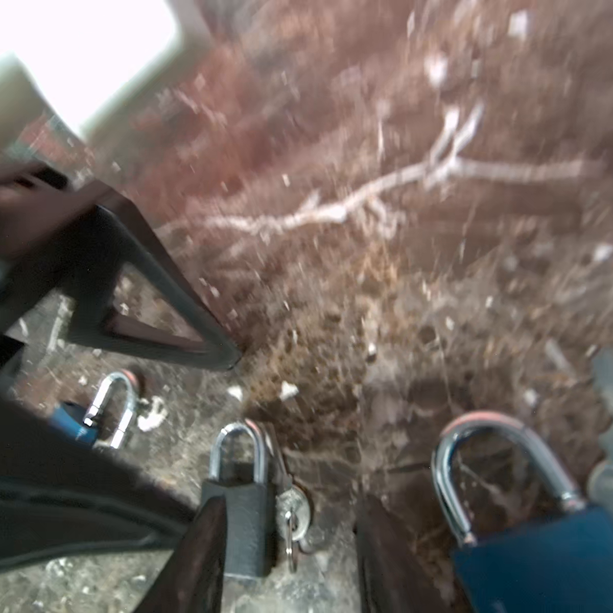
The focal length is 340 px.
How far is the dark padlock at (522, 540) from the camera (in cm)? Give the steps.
Physical size ≈ 3.5 cm
Endpoints: (460, 580), (586, 500)
Apparent size = √((586 − 460)² + (580 − 500)²) = 149 px
Distance = focal length × physical size ÷ apparent size = 340 × 3.5 ÷ 149 = 8.0 cm
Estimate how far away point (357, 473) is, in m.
0.12
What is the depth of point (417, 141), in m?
0.14
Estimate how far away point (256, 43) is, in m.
0.23
